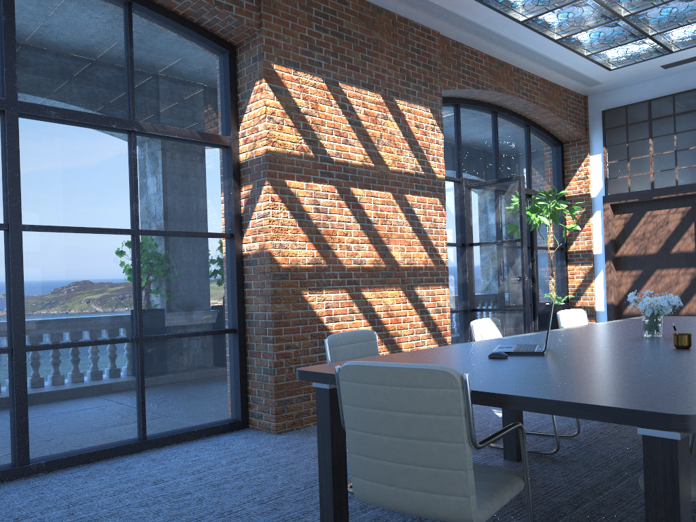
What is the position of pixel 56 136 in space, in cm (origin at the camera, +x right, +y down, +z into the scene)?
(-210, -107, 433)

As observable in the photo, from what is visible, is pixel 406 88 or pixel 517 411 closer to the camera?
pixel 517 411

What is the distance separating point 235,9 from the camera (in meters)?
4.88

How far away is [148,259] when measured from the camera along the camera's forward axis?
15.7ft

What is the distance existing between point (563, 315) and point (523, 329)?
68.1 inches

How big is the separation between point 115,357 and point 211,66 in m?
2.60

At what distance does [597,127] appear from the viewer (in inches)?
358

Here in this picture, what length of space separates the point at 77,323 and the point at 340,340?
207cm

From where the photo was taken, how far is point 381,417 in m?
2.19

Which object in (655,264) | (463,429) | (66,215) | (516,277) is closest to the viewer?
(463,429)

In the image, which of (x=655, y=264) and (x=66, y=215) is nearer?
(x=66, y=215)

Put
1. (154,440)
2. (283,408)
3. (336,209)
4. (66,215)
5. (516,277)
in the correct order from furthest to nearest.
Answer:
(516,277)
(336,209)
(283,408)
(154,440)
(66,215)

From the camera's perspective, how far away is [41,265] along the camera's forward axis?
13.9 feet

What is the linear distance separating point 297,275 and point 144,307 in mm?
1279

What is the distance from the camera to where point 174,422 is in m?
4.89

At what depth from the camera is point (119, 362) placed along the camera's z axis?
4597mm

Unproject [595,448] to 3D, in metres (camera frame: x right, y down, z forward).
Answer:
(1.76, 1.16, 4.27)

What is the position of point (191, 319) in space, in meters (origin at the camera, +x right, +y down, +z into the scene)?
(-1.31, 0.28, 5.02)

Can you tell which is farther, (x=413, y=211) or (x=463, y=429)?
(x=413, y=211)

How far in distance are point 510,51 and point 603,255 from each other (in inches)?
139

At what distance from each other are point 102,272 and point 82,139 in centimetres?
99

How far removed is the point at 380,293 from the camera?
5.92 meters

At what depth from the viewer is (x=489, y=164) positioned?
8144 millimetres
